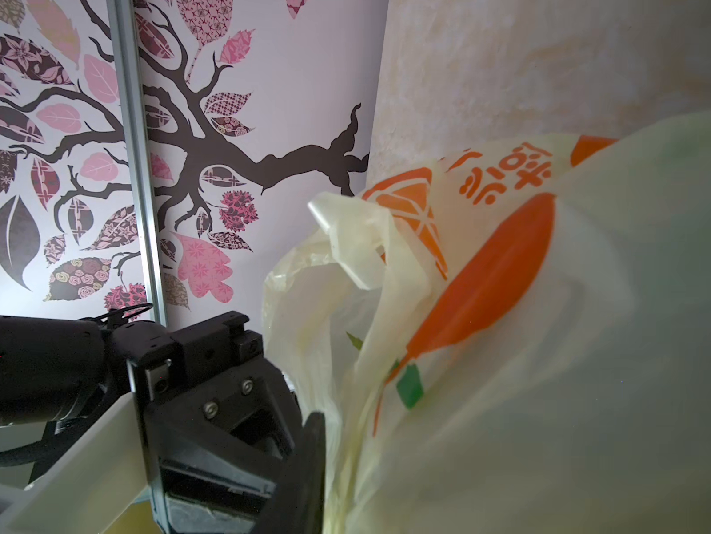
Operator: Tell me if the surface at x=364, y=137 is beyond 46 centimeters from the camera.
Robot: Yes
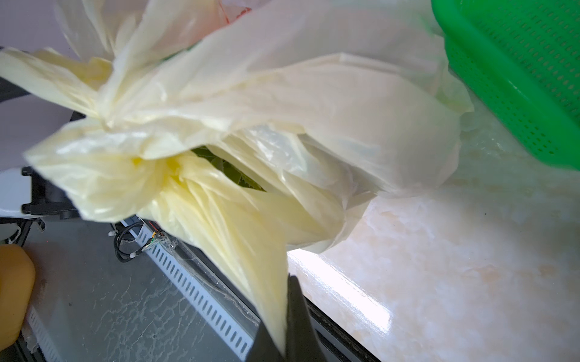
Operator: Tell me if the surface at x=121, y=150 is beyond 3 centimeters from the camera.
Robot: Yes
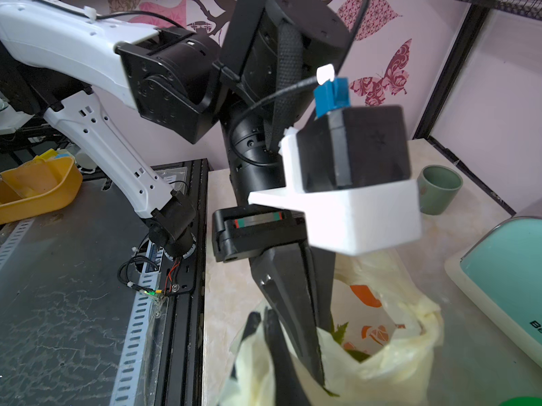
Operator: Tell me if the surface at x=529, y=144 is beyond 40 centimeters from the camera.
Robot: Yes
